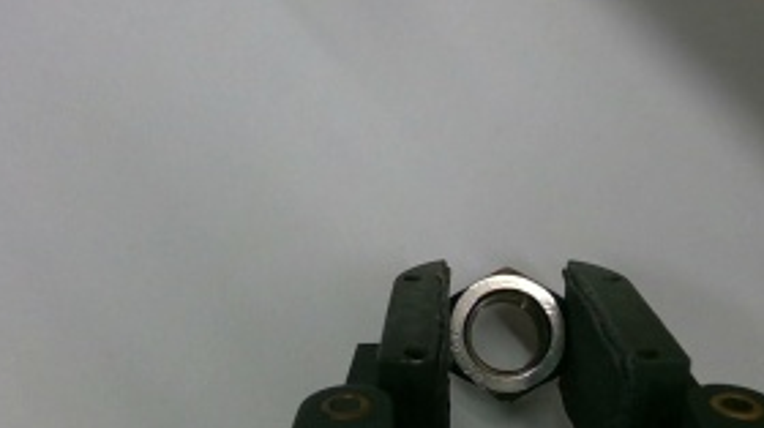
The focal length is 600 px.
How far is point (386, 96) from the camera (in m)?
0.141
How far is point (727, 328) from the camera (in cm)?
13.1
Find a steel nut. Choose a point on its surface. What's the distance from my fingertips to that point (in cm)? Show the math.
Where the fingertips would meet: at (504, 309), depth ≈ 11.2 cm
Steel nut: at (503, 287), depth ≈ 9.8 cm
Forward = object depth − fingertip depth = 9.8 − 11.2 = -1.4 cm
Right of the fingertips ≈ -0.1 cm
Down from the fingertips ≈ -0.4 cm
Distance = √(forward² + right² + down²) = √((-1.4)² + (-0.1)² + (-0.4)²) = 1.5 cm
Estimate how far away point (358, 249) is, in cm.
13.7
